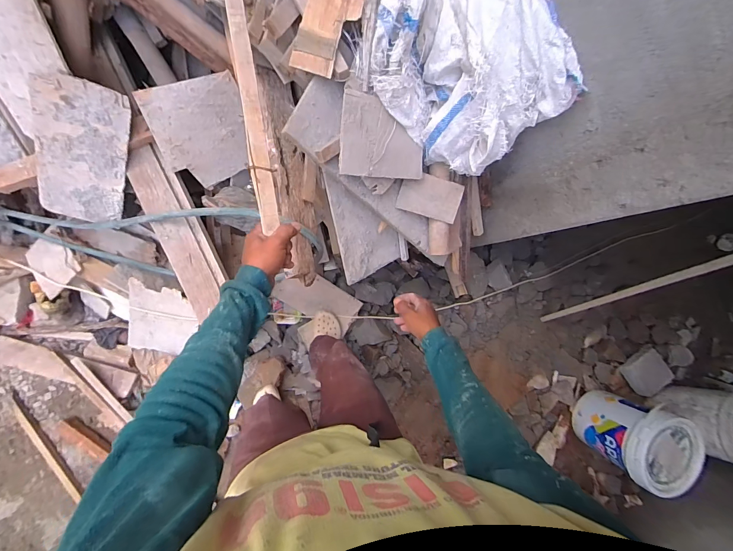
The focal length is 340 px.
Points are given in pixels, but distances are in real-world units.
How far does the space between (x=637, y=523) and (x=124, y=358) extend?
2.235 meters

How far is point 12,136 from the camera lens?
2.894 ft

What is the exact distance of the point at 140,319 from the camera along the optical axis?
1.187 meters

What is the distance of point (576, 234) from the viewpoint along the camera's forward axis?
142.7cm

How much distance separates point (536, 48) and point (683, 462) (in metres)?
1.383

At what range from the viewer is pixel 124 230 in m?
1.097

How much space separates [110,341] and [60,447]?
15.30 inches

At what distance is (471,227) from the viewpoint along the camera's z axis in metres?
1.097

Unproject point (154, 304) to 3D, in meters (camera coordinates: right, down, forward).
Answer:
(-0.724, 0.098, 1.153)

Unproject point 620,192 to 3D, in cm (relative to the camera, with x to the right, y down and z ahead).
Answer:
(50.5, -16.4, 67.1)

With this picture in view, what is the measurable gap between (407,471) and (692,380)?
1801 mm

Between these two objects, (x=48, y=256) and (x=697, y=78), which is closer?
(x=697, y=78)

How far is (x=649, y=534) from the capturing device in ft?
4.769

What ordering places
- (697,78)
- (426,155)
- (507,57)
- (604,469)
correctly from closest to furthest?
(697,78)
(507,57)
(426,155)
(604,469)

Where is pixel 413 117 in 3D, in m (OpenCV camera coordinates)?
(0.112, -0.374, 0.802)

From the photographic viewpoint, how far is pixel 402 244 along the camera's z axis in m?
1.063

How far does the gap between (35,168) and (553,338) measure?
6.090ft

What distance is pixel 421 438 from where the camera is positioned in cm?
130.2

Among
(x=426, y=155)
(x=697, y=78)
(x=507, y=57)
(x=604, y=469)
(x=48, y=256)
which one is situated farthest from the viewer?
(x=604, y=469)

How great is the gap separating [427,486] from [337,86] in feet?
2.438

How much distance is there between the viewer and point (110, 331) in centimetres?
125.3

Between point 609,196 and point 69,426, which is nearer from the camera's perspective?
point 609,196

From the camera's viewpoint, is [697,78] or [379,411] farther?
[379,411]
